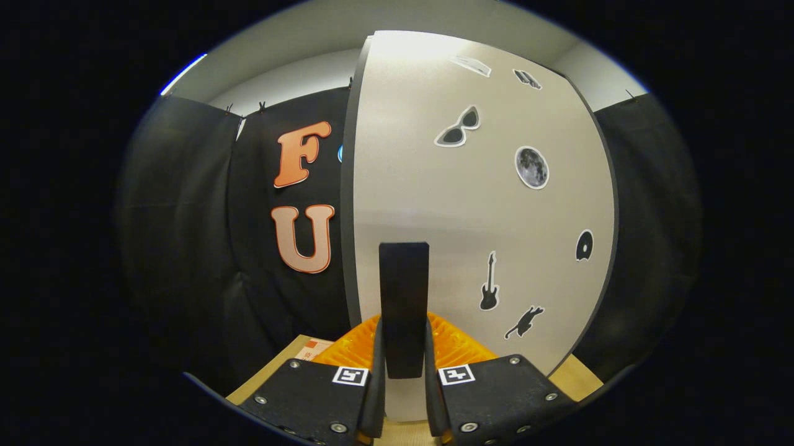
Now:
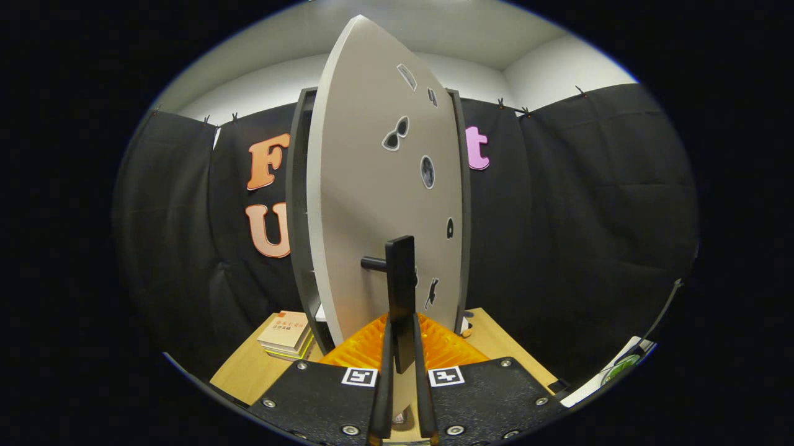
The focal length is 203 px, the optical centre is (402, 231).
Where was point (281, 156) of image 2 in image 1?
[318, 147]
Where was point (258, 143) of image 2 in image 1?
[290, 132]
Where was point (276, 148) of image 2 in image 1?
[312, 138]
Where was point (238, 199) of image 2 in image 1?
[263, 198]
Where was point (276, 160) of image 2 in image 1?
[312, 152]
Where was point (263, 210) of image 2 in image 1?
[293, 213]
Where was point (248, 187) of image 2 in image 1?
[275, 184]
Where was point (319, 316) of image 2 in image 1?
hidden
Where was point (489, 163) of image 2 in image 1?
hidden
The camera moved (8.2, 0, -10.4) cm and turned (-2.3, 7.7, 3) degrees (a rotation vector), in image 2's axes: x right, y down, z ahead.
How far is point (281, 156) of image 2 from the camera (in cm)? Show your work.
Match in image 1: (318, 147)
Lens distortion: too large to triangulate
Depth by eye ~ 73.8 cm
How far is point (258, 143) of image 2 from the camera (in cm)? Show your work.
Match in image 1: (290, 132)
Lens distortion: too large to triangulate
Depth by eye ~ 71.9 cm
